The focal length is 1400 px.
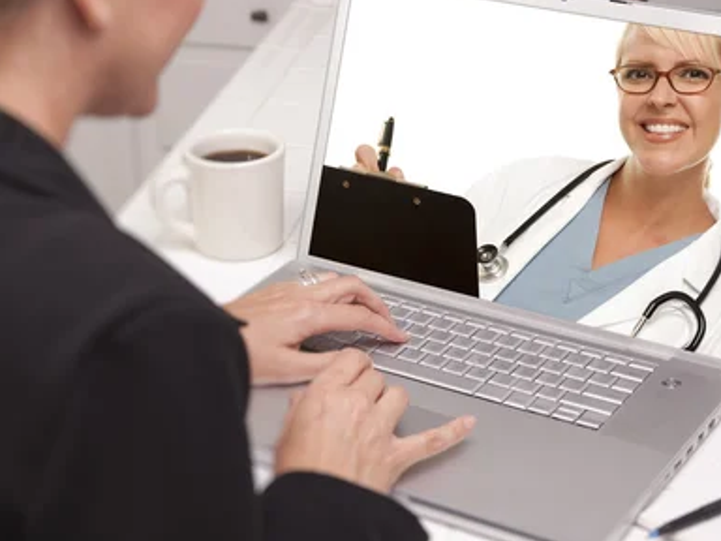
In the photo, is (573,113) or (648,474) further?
(573,113)

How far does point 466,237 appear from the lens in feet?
4.23

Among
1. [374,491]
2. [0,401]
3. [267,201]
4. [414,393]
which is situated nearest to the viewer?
[0,401]

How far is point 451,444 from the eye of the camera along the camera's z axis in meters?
1.05

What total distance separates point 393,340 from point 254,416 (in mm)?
160

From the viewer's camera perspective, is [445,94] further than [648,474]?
Yes

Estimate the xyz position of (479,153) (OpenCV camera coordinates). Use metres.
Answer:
(0.11, -0.11, 1.29)

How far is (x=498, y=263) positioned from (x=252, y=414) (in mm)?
291

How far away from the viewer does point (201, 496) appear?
709 mm

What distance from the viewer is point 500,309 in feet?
4.17

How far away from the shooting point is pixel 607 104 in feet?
4.03

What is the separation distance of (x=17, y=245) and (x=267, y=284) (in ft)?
2.13

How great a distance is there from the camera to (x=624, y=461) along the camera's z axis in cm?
106

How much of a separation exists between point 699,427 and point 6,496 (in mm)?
618

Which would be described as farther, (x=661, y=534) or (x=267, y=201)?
(x=267, y=201)

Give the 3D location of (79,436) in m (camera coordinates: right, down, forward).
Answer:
(-0.13, 0.08, 0.66)

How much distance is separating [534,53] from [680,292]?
0.83 feet

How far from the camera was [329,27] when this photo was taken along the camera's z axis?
196 centimetres

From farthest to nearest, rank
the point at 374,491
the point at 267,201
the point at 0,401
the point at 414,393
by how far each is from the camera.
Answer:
the point at 267,201 > the point at 414,393 > the point at 374,491 > the point at 0,401

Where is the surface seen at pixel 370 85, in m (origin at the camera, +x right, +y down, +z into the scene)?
(0.01, -0.18, 1.33)

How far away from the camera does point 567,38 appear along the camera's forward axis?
1.25m

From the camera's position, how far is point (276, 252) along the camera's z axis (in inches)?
55.8

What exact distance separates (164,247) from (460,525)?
1.80ft
